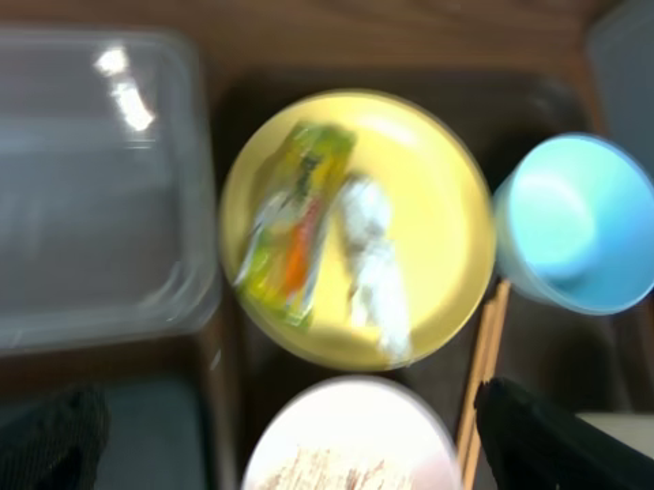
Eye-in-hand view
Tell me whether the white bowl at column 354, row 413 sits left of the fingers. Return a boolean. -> false
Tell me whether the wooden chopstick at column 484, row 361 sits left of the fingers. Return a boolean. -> false
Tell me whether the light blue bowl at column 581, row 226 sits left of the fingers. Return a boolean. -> false
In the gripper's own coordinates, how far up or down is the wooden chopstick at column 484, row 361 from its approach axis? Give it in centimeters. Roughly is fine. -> 13 down
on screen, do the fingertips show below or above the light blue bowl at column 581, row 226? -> below
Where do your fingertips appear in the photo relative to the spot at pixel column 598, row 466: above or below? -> above
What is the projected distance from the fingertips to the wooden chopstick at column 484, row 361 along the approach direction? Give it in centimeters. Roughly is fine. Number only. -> 17
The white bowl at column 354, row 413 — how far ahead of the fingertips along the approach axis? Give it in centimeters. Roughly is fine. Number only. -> 13
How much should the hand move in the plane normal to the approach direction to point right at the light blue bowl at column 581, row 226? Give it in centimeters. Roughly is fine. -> 22 right, 6 down
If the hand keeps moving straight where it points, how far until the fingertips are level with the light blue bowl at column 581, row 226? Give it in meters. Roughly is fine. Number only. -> 0.23
